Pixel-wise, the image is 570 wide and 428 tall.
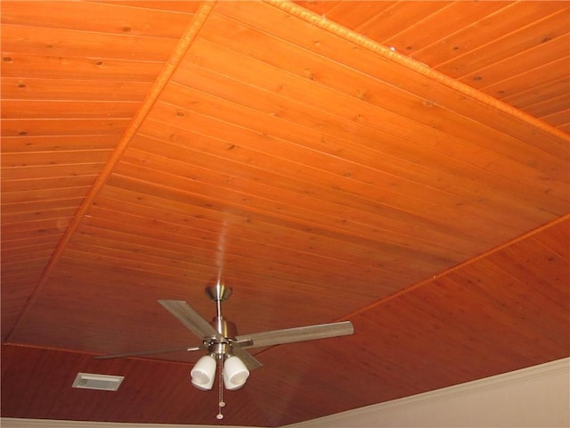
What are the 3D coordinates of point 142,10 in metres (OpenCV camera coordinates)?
(-0.42, -0.60, 1.87)

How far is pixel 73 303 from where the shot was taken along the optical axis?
4.16m

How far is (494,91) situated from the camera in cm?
236

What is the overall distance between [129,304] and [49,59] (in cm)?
250

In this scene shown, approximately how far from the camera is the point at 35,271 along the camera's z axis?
3.65 metres

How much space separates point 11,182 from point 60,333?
95.7 inches

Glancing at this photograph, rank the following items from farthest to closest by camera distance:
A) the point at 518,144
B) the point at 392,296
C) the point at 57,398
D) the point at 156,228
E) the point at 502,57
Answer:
the point at 57,398, the point at 392,296, the point at 156,228, the point at 518,144, the point at 502,57

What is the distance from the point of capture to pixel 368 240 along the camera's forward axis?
11.3 ft

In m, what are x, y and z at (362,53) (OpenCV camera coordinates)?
(0.26, -0.54, 2.14)

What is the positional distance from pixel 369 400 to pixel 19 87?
4756 mm

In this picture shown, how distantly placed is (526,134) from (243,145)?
1178 mm

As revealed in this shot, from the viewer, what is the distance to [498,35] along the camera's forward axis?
6.78 feet

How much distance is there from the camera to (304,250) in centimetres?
355

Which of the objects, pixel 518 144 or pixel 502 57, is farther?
pixel 518 144

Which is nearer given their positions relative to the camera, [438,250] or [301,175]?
[301,175]

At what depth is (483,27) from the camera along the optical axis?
2027 millimetres

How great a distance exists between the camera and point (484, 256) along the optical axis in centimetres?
372

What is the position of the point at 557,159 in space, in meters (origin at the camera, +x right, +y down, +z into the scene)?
(1.21, -0.24, 2.80)

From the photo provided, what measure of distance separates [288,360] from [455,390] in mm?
1466

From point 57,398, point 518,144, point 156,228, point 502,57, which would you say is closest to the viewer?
point 502,57

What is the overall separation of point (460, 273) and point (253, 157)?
1.84 m

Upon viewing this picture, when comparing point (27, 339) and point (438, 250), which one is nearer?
point (438, 250)

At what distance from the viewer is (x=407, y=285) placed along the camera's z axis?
4152 millimetres
